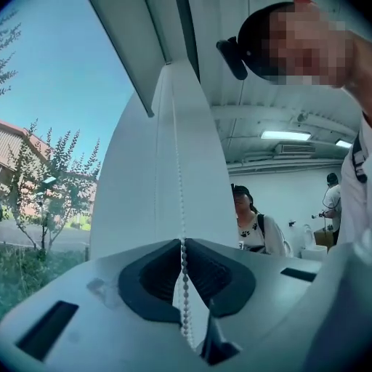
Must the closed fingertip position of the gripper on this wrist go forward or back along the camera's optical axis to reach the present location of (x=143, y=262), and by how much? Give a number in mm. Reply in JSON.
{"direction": "back", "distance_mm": 53}

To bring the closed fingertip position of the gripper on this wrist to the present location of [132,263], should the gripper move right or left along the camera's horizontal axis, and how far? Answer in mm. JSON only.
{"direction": "left", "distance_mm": 34}

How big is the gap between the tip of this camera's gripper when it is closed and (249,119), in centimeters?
207.0

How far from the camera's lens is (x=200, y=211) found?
9.02 inches

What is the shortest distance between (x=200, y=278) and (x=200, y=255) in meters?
0.023

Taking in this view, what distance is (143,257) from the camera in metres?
0.064

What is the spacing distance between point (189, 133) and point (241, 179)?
256.0 cm

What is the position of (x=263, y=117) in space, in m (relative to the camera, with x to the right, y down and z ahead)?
(1.198, -1.045, 1.336)

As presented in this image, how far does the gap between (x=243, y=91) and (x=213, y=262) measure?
5.939 feet

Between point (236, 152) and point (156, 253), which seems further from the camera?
point (236, 152)

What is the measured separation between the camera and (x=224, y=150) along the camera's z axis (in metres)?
2.268

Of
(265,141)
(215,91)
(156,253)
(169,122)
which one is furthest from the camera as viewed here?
(265,141)

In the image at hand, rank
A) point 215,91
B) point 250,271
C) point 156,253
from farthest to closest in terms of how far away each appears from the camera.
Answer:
point 215,91 > point 156,253 > point 250,271

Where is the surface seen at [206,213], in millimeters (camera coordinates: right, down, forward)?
(44, 59, 227)

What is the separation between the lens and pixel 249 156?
2277 millimetres

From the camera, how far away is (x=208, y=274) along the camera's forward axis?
6.7cm

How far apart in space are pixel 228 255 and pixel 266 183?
3.000 metres

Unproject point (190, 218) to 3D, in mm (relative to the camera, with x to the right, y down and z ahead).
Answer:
(10, 68, 226)

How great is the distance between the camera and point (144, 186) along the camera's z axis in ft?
0.850

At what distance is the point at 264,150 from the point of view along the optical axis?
7.337 feet

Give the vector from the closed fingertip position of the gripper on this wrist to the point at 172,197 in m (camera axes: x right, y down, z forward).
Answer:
(-0.031, -0.028, 0.133)

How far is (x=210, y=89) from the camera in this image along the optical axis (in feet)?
3.620

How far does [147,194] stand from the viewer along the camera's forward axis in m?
0.252

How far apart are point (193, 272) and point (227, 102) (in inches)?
71.15

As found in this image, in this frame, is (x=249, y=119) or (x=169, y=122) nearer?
(x=169, y=122)

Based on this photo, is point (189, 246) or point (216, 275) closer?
point (216, 275)

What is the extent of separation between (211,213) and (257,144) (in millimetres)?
2514
